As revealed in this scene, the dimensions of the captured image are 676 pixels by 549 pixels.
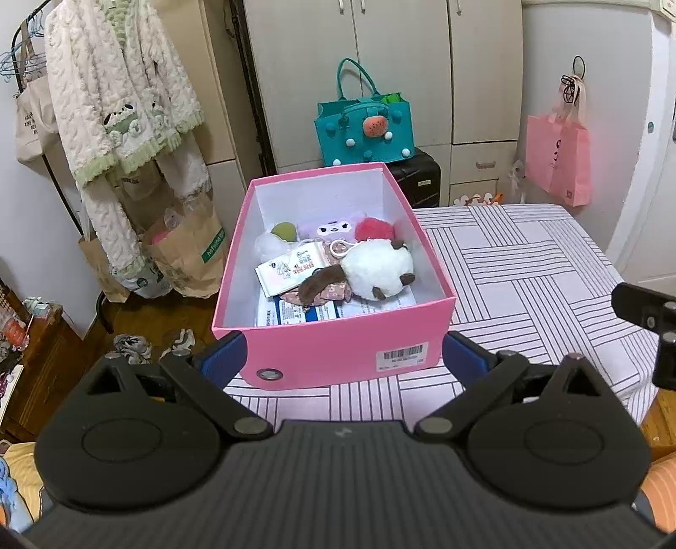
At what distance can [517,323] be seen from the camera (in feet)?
1.113

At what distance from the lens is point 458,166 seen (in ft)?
4.035

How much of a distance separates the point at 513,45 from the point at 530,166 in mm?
506

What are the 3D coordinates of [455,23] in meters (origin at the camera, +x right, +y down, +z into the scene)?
(0.410, -0.857, 0.843)

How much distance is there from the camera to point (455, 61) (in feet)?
3.084

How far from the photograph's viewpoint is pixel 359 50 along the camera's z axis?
0.897m

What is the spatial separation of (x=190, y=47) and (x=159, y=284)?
36.94 inches

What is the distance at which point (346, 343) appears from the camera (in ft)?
0.842

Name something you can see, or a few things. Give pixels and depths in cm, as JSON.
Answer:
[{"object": "pink box", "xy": [338, 346], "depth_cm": 25.8}]

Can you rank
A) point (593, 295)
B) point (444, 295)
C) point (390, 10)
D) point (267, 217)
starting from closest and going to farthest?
1. point (444, 295)
2. point (593, 295)
3. point (267, 217)
4. point (390, 10)

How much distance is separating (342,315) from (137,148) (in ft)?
2.566

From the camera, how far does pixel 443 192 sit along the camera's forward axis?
131.0 cm

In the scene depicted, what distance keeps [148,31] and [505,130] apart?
1418 mm

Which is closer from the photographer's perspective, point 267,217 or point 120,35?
point 267,217

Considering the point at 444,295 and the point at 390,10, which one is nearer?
the point at 444,295

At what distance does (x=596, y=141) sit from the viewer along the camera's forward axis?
0.690 meters

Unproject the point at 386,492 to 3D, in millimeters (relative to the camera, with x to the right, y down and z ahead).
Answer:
(8, 38, 42)

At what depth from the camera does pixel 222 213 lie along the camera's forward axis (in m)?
1.343
